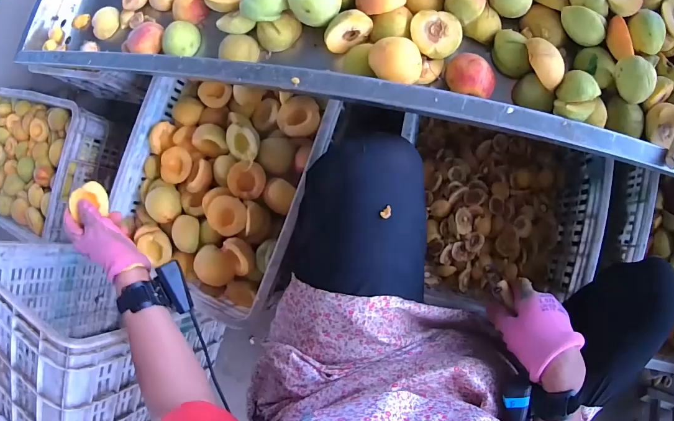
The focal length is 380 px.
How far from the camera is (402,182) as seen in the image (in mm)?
404

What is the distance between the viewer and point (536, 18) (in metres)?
0.384

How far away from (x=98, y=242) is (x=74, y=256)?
1.249ft

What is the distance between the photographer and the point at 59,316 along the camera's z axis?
2.272 feet

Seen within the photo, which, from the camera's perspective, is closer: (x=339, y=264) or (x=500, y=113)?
(x=500, y=113)

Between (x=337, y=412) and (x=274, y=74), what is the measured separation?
353 millimetres

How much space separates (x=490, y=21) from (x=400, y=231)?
0.272m

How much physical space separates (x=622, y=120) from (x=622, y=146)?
0.047 meters

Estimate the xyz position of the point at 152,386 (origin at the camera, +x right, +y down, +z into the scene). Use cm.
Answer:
(-19.8, 21.0, 36.9)

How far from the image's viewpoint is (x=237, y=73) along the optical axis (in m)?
0.412

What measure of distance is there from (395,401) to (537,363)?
169 millimetres

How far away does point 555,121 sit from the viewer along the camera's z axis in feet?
1.170

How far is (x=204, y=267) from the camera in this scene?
614mm

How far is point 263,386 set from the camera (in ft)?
1.639

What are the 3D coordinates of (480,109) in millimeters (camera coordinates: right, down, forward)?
(154, -99, 371)

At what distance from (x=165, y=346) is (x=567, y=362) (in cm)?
44.7

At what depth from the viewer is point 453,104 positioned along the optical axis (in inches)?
14.84

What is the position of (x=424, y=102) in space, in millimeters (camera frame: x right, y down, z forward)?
(94, -109, 382)

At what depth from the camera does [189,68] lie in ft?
1.394
